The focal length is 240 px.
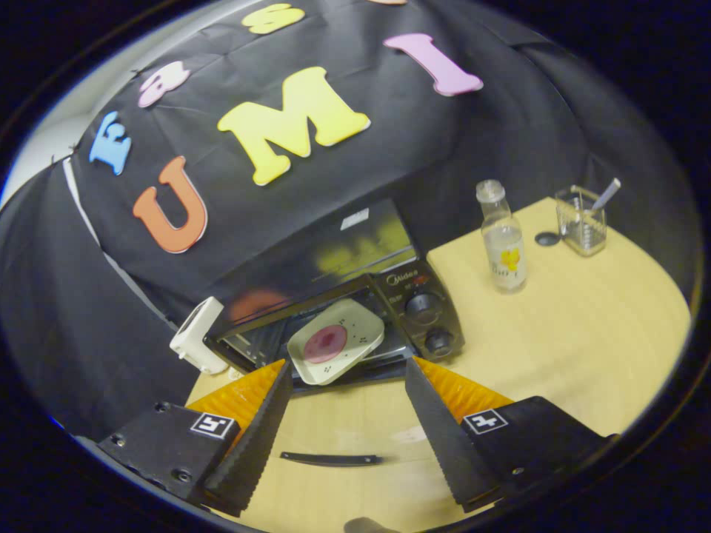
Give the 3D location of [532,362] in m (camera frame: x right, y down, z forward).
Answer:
(0.234, 0.138, 0.219)

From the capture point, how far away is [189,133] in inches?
18.89

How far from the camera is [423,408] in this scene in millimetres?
102

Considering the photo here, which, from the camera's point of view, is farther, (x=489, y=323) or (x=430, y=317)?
(x=489, y=323)

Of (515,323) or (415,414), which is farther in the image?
(515,323)

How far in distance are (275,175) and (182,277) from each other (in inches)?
22.91

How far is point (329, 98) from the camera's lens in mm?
465

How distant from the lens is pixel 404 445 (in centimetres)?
20.0

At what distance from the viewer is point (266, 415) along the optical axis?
8.3cm

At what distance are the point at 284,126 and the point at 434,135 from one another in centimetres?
38.8

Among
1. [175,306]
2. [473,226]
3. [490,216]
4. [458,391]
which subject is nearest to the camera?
[458,391]

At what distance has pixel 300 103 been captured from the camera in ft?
1.550

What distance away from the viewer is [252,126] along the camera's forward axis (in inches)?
19.47

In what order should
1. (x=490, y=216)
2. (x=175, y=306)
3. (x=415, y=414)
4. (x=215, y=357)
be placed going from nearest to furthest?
(x=415, y=414) → (x=490, y=216) → (x=215, y=357) → (x=175, y=306)

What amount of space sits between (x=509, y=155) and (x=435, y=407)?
0.715 meters

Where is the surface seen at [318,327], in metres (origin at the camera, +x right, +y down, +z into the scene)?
(-0.059, 0.114, 0.374)

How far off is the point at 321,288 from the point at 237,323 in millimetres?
143

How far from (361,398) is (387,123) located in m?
0.663

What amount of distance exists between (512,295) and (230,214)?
28.85 inches

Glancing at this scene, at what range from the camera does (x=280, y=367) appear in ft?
0.437

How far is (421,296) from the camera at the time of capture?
230mm

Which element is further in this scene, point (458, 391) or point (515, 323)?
point (515, 323)

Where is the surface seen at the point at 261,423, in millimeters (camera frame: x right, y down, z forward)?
(-40, 77, 75)
